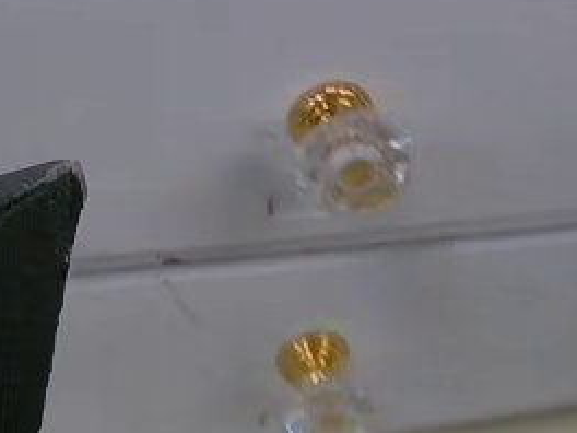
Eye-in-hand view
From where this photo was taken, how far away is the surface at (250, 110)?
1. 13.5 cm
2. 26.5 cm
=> 1. 13.5 cm
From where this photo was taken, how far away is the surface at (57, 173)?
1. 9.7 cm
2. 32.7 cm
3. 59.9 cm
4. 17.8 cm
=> 1. 9.7 cm
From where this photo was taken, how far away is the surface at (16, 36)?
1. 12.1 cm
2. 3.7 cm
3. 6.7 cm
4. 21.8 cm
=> 1. 12.1 cm
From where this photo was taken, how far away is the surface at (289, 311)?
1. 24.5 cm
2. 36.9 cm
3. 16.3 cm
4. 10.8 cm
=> 3. 16.3 cm
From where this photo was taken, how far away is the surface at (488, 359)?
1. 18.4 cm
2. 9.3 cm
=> 1. 18.4 cm
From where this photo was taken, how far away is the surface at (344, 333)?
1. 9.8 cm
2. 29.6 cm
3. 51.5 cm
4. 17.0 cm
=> 4. 17.0 cm
